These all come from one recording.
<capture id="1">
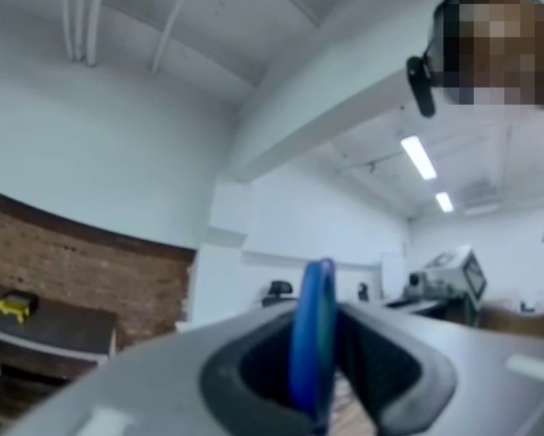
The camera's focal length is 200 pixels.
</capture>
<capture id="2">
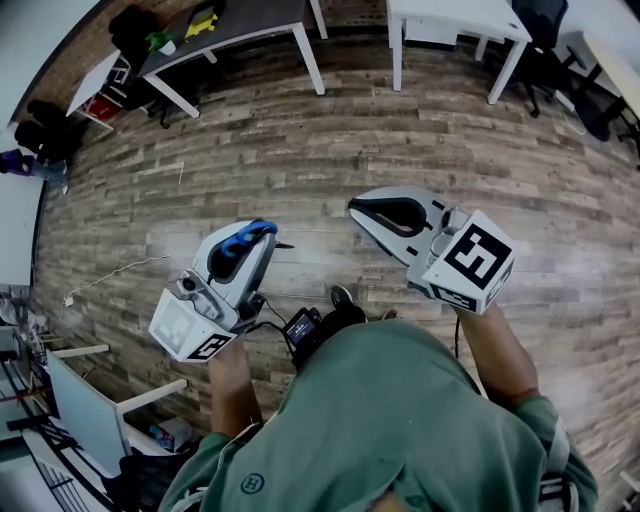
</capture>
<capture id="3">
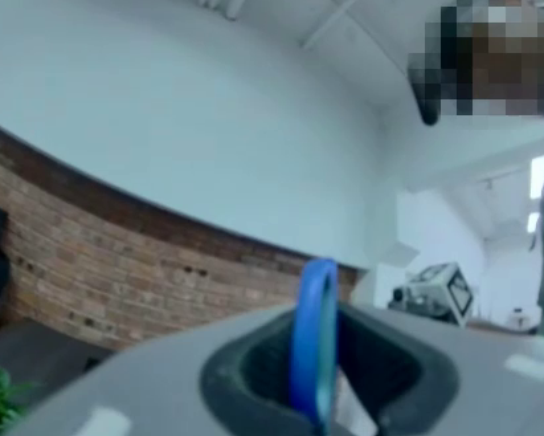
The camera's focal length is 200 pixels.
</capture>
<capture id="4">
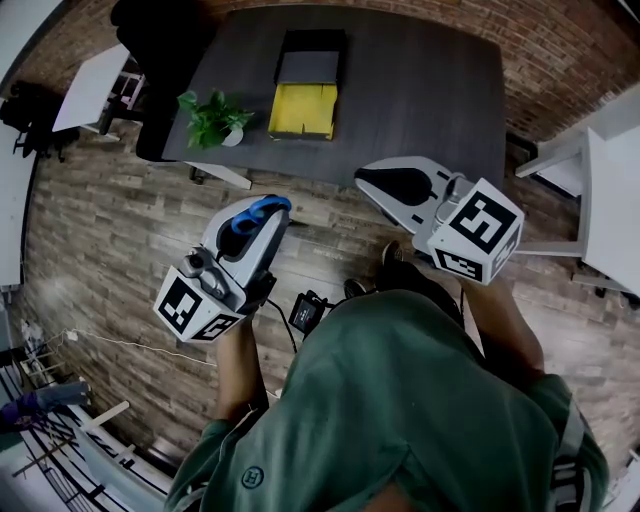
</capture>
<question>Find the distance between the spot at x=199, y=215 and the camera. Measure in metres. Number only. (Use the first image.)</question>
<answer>1.85</answer>
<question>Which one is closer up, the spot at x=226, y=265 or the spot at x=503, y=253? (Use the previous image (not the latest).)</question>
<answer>spot at x=226, y=265</answer>
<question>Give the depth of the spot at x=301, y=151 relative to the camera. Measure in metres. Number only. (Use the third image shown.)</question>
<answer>1.13</answer>
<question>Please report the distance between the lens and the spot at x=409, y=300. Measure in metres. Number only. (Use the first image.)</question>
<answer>0.22</answer>
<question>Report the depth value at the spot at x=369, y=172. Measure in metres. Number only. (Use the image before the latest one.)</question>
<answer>1.41</answer>
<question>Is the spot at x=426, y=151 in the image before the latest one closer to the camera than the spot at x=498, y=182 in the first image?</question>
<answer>Yes</answer>
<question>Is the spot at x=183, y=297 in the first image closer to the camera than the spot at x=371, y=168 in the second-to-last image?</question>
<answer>No</answer>
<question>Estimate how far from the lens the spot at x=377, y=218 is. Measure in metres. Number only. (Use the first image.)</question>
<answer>3.85</answer>
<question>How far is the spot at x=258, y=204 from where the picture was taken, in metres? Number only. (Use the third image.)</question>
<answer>0.96</answer>
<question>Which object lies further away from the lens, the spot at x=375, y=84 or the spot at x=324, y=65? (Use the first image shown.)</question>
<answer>spot at x=324, y=65</answer>
